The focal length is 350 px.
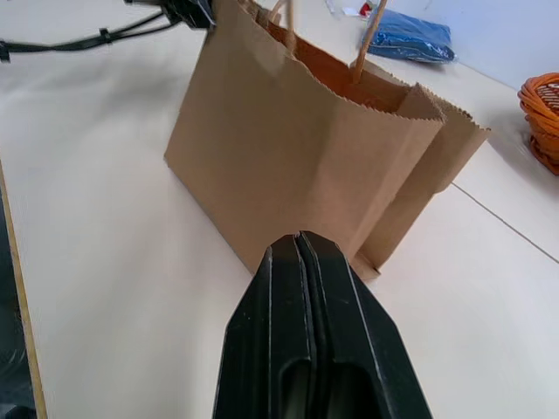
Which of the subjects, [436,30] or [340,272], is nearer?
[340,272]

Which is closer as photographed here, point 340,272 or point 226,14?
point 340,272

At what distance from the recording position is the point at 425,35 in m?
0.617

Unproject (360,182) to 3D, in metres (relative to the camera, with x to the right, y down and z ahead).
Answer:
(0.041, -0.012, 0.163)

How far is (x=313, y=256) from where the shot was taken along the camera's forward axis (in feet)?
0.241

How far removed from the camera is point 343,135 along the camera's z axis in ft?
0.510

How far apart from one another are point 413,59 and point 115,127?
575 mm

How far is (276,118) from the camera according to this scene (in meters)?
0.184

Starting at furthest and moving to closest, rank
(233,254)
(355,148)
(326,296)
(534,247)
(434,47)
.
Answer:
(434,47) > (534,247) > (233,254) > (355,148) > (326,296)

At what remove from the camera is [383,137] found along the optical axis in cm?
15.2

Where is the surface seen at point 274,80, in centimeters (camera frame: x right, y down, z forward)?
(0.0, -6.7, 18.2)

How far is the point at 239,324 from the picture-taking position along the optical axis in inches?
2.48

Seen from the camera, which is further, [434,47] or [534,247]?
[434,47]

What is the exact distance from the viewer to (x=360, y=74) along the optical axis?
0.199m

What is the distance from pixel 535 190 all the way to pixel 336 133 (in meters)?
0.372

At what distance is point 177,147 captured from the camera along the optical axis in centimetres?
27.0

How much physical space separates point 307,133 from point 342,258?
0.106 metres

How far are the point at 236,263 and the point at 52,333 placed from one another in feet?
0.365

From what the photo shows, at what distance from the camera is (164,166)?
0.944 feet

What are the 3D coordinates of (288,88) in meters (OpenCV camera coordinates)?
(0.007, -0.060, 0.175)

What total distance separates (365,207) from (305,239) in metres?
0.092

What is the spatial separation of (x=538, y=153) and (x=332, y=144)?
0.445 meters

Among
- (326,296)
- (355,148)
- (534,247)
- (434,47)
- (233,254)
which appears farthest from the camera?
(434,47)
